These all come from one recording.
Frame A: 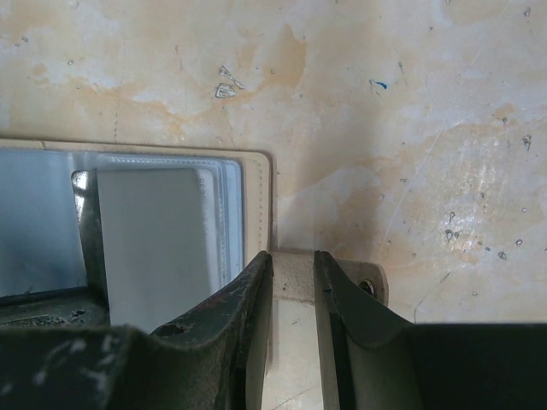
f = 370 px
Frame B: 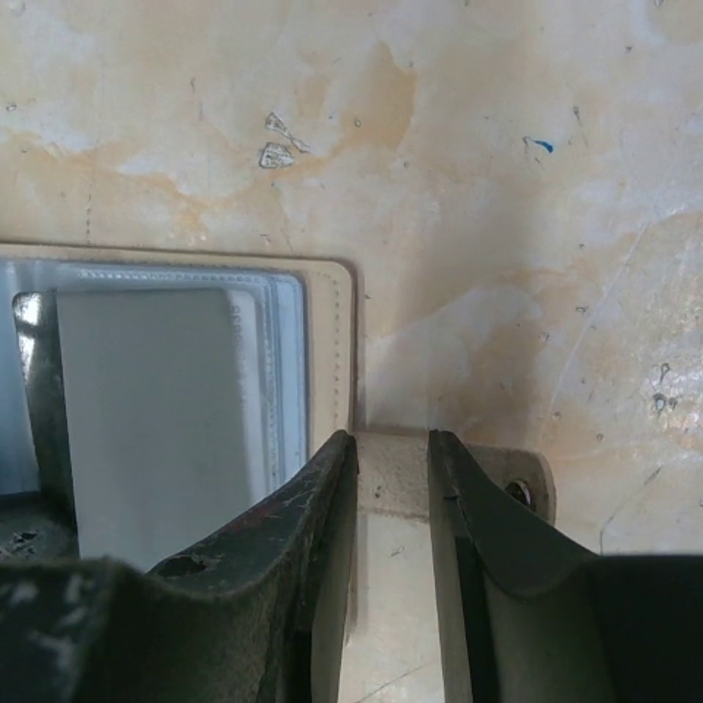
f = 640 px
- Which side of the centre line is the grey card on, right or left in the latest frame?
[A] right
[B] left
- [B] left
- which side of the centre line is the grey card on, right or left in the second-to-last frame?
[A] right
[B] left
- [B] left
